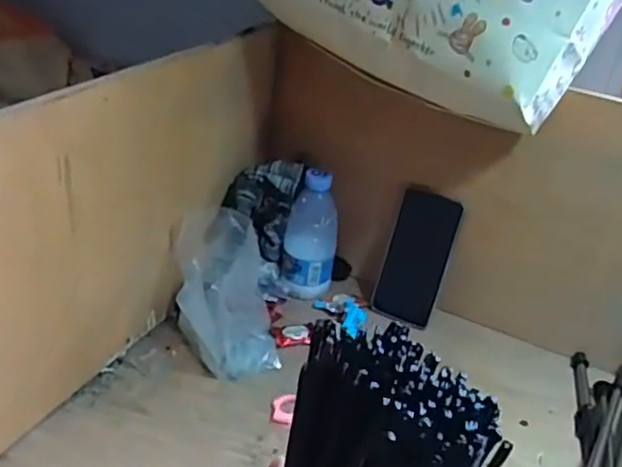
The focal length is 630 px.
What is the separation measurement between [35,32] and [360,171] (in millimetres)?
545

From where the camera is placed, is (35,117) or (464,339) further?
(464,339)

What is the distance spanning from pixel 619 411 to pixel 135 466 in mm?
476

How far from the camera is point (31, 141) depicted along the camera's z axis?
441 millimetres

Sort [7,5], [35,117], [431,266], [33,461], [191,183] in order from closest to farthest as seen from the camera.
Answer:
[35,117], [33,461], [191,183], [431,266], [7,5]

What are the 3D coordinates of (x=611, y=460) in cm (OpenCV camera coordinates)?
(27.6, 20.8, 58.3)

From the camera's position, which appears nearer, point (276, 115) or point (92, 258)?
point (92, 258)

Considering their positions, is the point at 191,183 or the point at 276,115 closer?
the point at 191,183

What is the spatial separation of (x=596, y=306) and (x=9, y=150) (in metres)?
0.616

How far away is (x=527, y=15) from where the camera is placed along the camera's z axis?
1.621 ft

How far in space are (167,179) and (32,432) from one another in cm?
26.1

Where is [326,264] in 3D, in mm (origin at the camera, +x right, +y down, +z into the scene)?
(18, 38, 767)

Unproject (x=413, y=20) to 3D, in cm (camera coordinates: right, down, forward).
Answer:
(8.5, -17.7, 52.9)

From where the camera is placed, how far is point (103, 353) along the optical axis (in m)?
0.642

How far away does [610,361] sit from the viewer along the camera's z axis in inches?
28.09

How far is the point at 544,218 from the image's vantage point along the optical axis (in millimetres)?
716

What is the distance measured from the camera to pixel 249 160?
775 millimetres

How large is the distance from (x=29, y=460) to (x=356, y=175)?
0.468 metres

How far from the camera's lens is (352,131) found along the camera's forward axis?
0.758m

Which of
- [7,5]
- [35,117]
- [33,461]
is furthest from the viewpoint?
[7,5]

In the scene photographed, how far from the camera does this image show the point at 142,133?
1.816ft

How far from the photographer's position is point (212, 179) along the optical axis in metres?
0.701

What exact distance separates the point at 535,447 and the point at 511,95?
344mm
